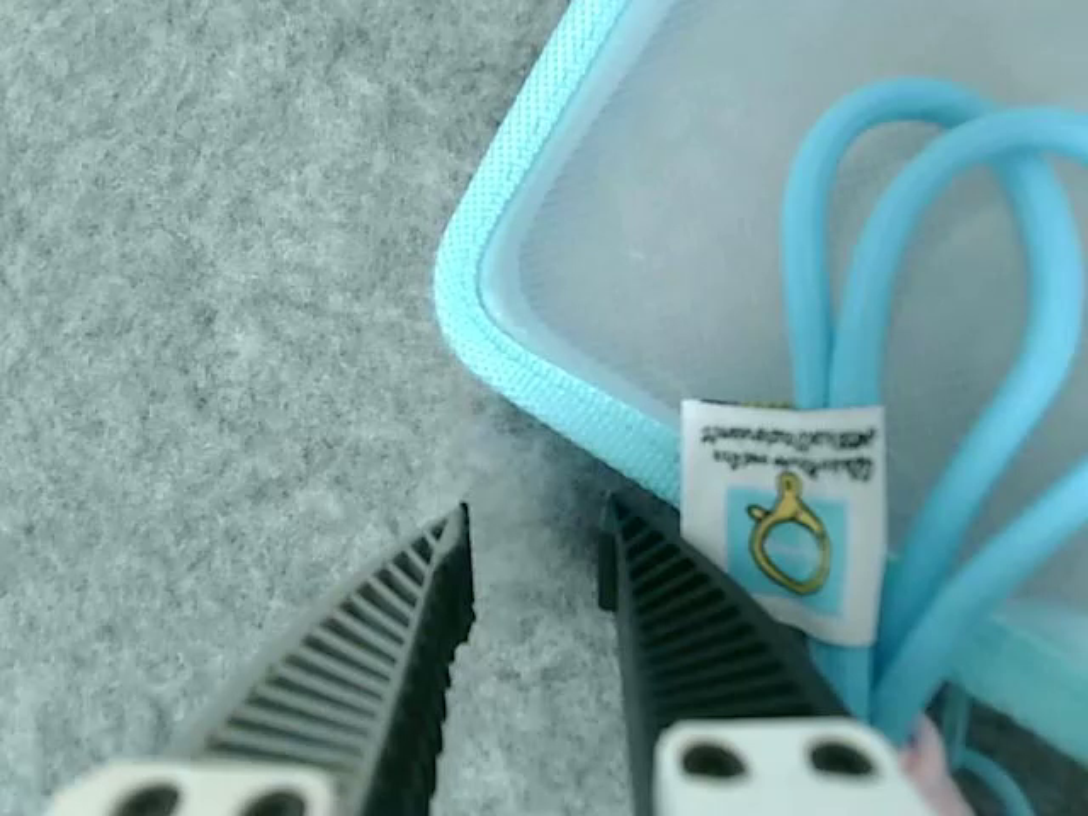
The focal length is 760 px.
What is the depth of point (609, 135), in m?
0.156
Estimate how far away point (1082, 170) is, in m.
0.125
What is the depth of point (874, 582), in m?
0.099
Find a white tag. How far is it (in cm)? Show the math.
Pixel: (784, 505)
Edge pixels: (682, 519), (884, 526)
Size in the image = sqrt((884 - 682)^2 + (526 - 519)^2) = 202 px
Actual size: about 2.6 cm
Distance from the camera = focal length * actual size / size in the image = 760 * 2.6 / 202 = 9.8 cm
